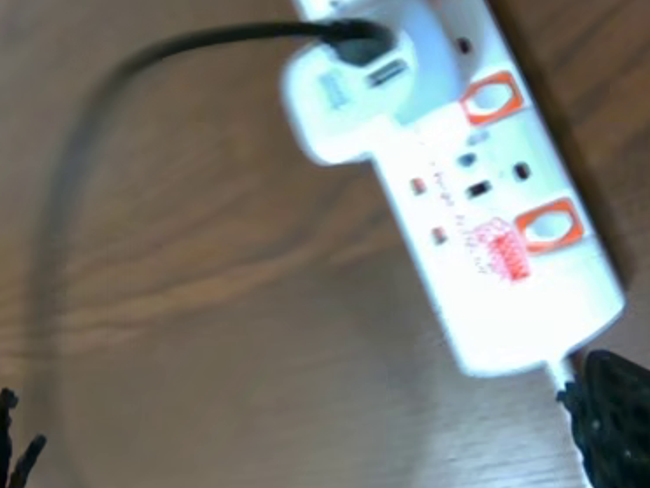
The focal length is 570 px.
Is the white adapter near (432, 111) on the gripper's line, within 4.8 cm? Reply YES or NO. NO
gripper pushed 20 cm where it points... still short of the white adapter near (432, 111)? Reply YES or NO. NO
